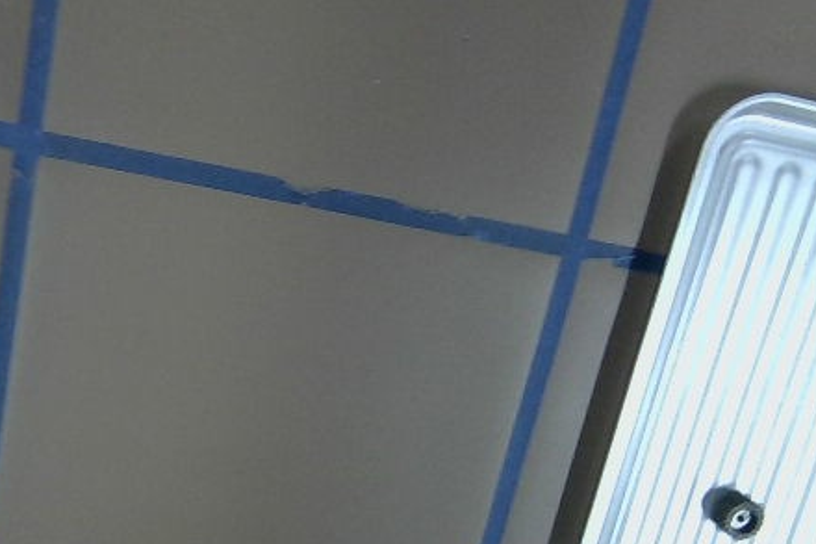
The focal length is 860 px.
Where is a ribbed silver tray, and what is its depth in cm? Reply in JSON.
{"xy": [790, 357], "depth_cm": 40.9}
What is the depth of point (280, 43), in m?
0.354
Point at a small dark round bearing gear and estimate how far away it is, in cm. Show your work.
Position in the image: (731, 507)
Edges: (706, 492), (757, 530)
Size in pixels = √((757 - 706)² + (530 - 492)²) = 64 px
Physical size ≈ 3.0 cm
Depth = focal length · physical size / size in pixels = 860 · 3.0 / 64 = 40.3 cm
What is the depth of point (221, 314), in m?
0.381
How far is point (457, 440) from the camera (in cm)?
40.6
